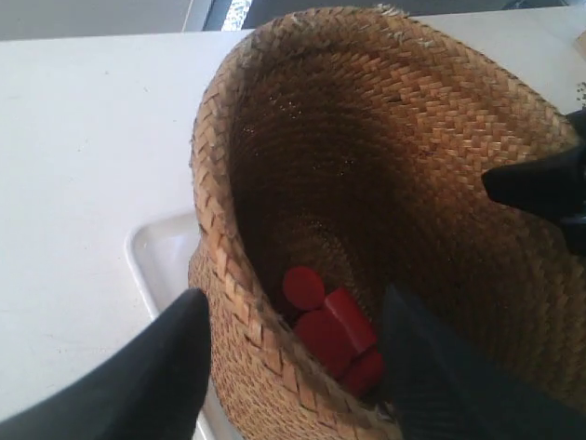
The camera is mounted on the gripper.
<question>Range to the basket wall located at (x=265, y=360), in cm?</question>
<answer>Approx. 15.8 cm</answer>
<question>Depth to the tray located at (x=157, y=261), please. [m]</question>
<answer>Approx. 0.416 m</answer>
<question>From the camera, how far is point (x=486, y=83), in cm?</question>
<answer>Approx. 30.5 cm</answer>
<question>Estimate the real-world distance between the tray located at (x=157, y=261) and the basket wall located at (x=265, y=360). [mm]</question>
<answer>Approx. 282 mm</answer>
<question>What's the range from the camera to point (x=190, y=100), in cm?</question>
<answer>Approx. 55.2 cm</answer>
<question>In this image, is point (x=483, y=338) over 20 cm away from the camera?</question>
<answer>Yes</answer>
